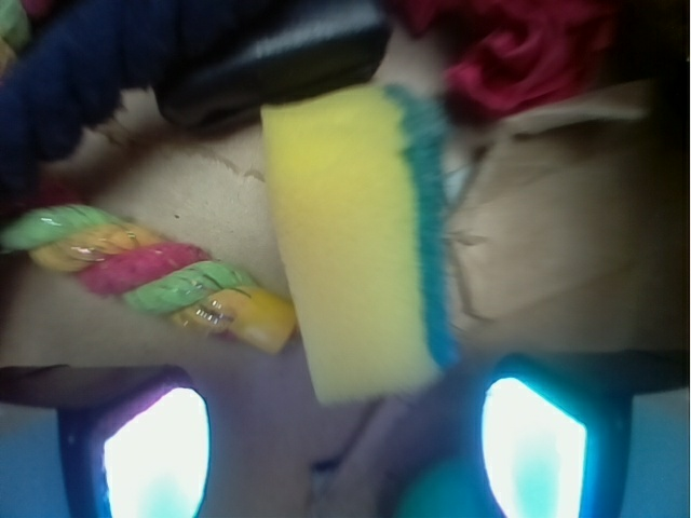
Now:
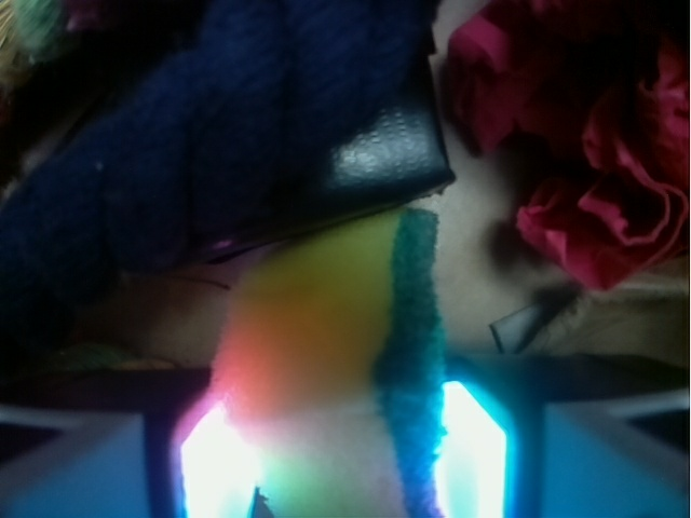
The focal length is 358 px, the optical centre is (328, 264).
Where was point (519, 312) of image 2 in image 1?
[460, 169]
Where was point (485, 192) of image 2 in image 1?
[426, 68]
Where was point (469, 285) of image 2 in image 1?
hidden
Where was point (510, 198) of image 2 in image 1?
[448, 72]
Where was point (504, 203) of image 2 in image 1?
[444, 77]
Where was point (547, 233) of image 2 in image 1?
[467, 76]
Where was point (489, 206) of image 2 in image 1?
[433, 81]
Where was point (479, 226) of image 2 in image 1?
[424, 96]
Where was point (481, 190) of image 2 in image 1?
[423, 67]
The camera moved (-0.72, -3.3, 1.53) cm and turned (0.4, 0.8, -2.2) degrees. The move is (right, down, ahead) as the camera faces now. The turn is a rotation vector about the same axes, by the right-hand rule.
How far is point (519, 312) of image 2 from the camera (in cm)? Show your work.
Same point in image 1: (460, 169)
Lens distortion: small
Without the rotation = (460, 169) rotated by (-0.4, -0.8, 2.2) degrees = (458, 177)
Shift in y = 177 - 312 = -135 px
Pixels from centre = 177 - 264 = -87 px
Depth = (focal length · move down - pixels from centre · move ahead) / shift = (358 · (-3.3) - (-87) · 1.53) / (-135) = (-1181.4 - (-133.11)) / (-135) = -1048.29 / (-135) = 7.8 cm
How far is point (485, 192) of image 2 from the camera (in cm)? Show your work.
Same point in image 1: (426, 68)
Lens distortion: small
Without the rotation = (426, 68) rotated by (-0.4, -0.8, 2.2) degrees = (428, 76)
Shift in y = 76 - 192 = -116 px
Pixels from centre = 76 - 264 = -188 px
Depth = (focal length · move down - pixels from centre · move ahead) / shift = (358 · (-3.3) - (-188) · 1.53) / (-116) = (-1181.4 - (-287.64)) / (-116) = -893.76 / (-116) = 7.7 cm
